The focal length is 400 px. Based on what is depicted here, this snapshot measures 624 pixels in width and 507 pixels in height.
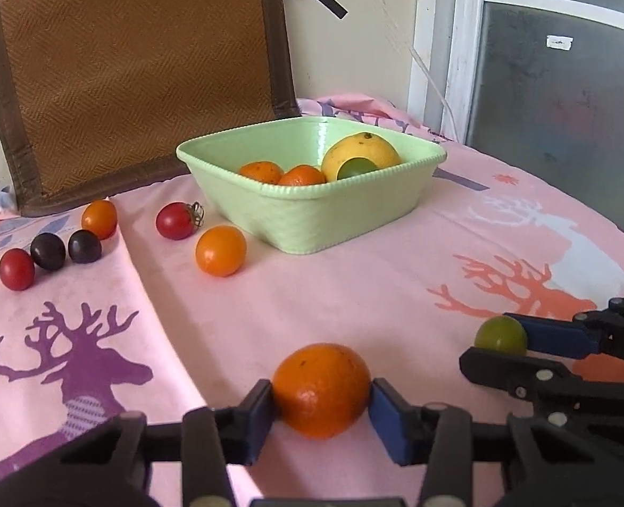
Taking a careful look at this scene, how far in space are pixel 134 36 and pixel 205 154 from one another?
0.218 m

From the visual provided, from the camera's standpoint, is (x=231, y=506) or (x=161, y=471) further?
(x=161, y=471)

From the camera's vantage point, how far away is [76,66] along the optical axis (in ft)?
1.209

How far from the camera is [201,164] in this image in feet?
0.858

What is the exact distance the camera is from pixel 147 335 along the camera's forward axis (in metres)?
0.192

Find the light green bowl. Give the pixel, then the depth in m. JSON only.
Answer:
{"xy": [344, 218], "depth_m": 0.252}

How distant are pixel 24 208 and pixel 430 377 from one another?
0.439 m

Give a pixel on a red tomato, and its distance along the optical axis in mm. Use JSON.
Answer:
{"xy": [175, 221], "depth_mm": 268}

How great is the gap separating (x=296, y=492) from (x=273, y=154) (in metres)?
0.311

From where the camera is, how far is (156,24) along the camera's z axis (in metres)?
0.393

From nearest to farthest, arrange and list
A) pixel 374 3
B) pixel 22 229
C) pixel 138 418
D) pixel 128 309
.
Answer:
pixel 138 418 < pixel 128 309 < pixel 22 229 < pixel 374 3

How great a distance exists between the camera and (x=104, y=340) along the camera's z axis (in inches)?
7.41

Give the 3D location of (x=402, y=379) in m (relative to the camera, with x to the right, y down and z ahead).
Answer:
(0.042, 0.057, 0.173)

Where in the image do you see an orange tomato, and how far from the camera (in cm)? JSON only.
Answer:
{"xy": [220, 251], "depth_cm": 22.8}

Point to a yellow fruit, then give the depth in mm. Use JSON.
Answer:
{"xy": [360, 154], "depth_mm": 278}

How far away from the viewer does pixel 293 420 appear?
5.15 inches

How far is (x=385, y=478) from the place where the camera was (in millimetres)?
130

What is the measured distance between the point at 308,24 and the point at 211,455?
22.85 inches

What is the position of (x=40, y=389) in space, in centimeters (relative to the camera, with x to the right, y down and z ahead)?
(-13.7, 6.3, 15.6)

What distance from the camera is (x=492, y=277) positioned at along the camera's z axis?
24.2 cm

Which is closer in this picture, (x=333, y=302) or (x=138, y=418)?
(x=138, y=418)
